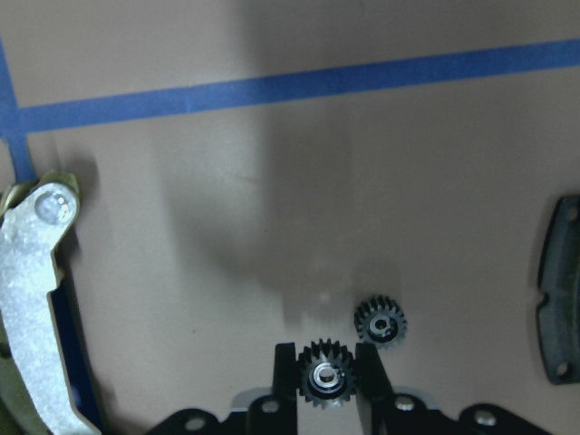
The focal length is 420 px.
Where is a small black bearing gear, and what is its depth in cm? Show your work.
Pixel: (324, 362)
Edge pixels: (324, 341), (329, 406)
Size in the image = sqrt((329 - 324)**2 + (406 - 341)**2) = 65 px
Actual size ~ 2.2 cm
Depth = focal length * actual size / size in the image = 420 * 2.2 / 65 = 14.2 cm
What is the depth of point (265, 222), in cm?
18.2
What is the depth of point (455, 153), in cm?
17.6
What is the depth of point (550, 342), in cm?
19.2
